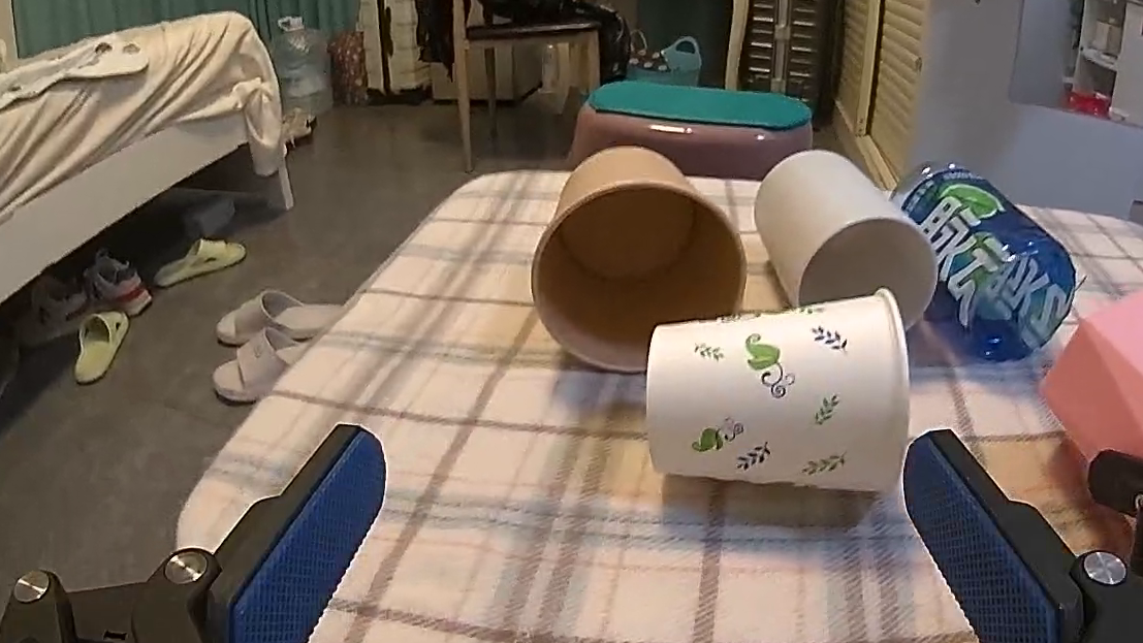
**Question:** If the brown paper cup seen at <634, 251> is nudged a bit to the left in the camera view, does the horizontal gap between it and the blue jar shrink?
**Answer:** No

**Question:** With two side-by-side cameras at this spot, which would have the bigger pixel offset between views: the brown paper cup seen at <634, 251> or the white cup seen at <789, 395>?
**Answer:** The white cup

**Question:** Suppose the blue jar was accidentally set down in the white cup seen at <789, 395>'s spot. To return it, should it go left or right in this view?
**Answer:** Right

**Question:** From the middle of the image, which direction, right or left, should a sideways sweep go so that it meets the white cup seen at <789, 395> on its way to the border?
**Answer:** Right

